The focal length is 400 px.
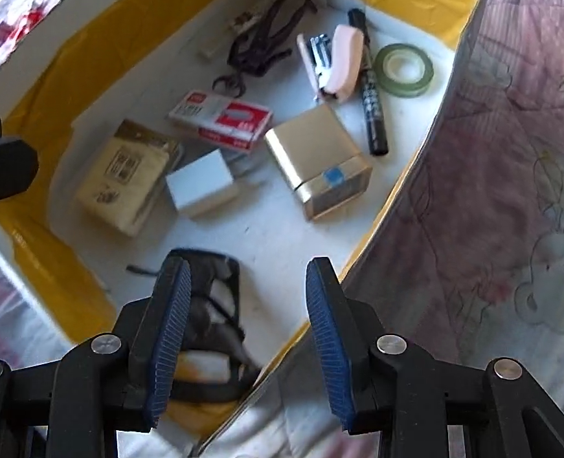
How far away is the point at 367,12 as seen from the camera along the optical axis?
291 mm

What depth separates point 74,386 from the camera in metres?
0.065

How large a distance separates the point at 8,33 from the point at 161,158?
1.051ft

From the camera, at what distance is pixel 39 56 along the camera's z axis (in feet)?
0.669

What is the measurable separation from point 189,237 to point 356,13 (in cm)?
22.5

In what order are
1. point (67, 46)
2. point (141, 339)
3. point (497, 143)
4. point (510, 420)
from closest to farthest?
point (510, 420), point (141, 339), point (67, 46), point (497, 143)

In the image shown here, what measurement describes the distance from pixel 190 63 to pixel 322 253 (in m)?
0.192

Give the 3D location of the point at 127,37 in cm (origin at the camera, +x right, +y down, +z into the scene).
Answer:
(-11.5, -14.2, 25.9)

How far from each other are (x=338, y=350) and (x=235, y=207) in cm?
20.0

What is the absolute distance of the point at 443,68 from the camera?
0.279 meters

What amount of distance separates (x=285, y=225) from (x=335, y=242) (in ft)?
0.116

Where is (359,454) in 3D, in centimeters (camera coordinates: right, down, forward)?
(5.2, 14.5, 22.3)

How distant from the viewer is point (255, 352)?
9.82 inches

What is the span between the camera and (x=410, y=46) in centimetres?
28.6

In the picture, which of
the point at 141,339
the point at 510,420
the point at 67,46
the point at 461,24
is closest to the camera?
the point at 510,420

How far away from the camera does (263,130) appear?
0.287m

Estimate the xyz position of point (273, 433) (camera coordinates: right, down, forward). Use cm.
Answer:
(-0.2, 13.2, 23.1)

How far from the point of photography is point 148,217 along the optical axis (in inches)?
11.02

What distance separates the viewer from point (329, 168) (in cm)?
22.7

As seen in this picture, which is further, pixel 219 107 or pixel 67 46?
pixel 219 107

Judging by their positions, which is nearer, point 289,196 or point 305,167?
point 305,167

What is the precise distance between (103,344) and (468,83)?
1.023ft

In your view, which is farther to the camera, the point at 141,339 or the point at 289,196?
the point at 289,196
